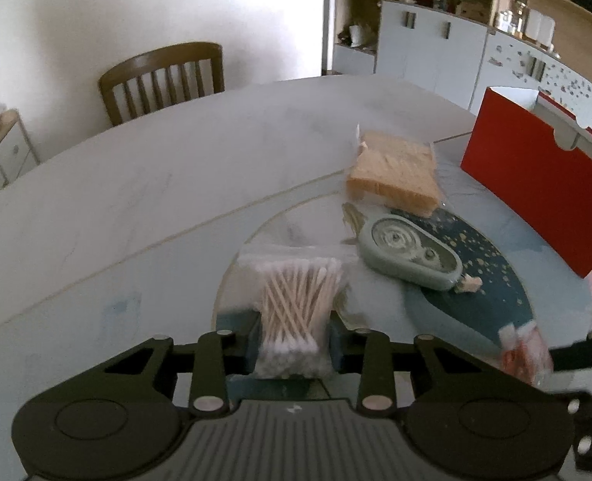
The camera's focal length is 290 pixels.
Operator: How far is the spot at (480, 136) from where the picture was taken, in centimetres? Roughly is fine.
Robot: Looks like 26 centimetres.
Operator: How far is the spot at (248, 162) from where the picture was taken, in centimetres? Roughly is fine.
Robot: Looks like 29 centimetres.
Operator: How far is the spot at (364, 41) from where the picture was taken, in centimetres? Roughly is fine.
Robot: Looks like 224 centimetres.
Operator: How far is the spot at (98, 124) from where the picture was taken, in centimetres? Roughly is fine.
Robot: Looks like 82 centimetres.
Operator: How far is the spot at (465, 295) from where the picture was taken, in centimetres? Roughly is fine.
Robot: Looks like 19 centimetres.
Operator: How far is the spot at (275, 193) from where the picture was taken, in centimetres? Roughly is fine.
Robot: Looks like 26 centimetres.
